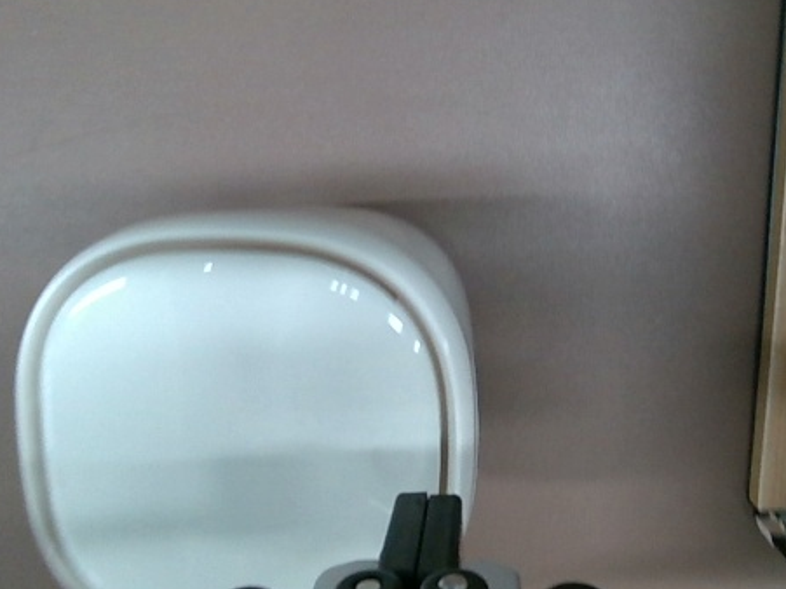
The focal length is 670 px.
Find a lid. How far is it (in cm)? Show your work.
Pixel: (243, 424)
Opposite edges: (19, 452), (474, 366)
Apparent size = sqrt((474 - 19)^2 + (452 - 366)^2) = 463 px
Actual size ≈ 13.5 cm
Depth = focal length * actual size / apparent size = 670 * 13.5 / 463 = 19.5 cm
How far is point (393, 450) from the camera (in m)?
0.19
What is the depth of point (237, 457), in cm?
19.4
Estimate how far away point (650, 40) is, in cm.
28.4
